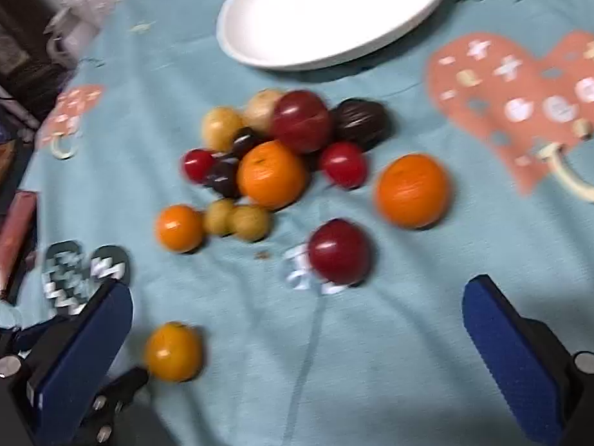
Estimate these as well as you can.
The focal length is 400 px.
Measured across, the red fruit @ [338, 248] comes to 3.6 cm.
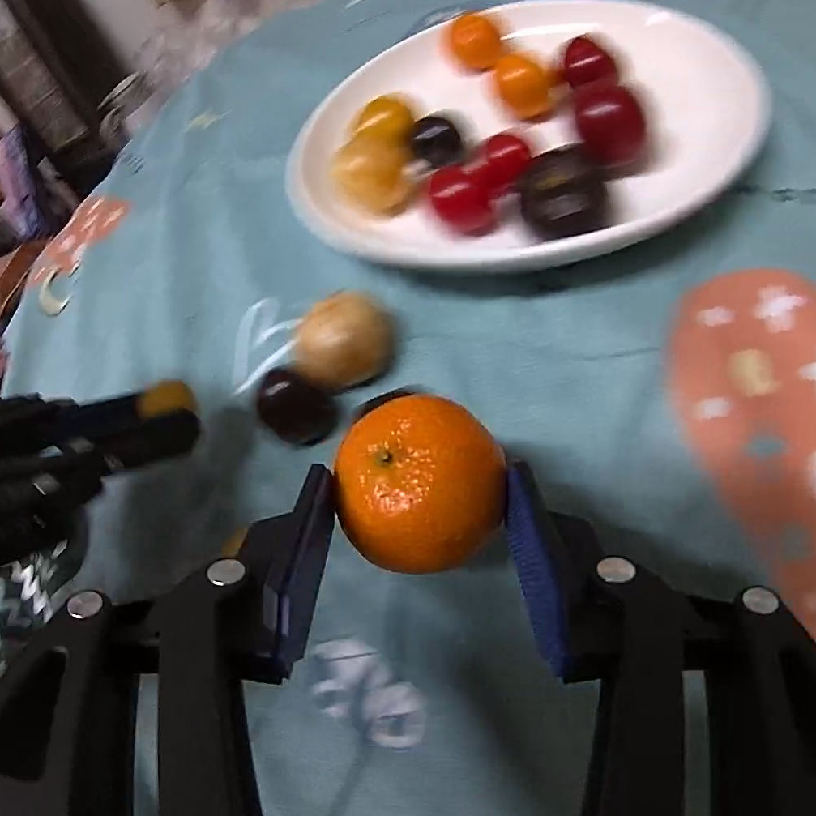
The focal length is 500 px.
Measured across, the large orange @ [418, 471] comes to 4.0 cm.
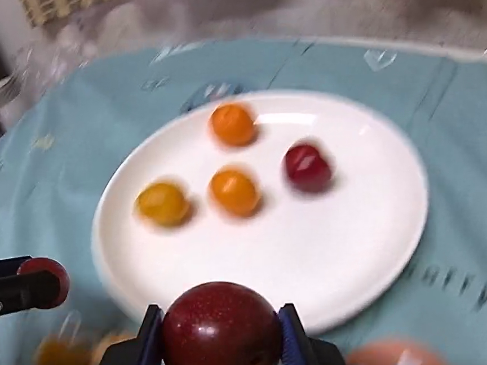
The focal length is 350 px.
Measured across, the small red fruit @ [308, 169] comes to 3.1 cm.
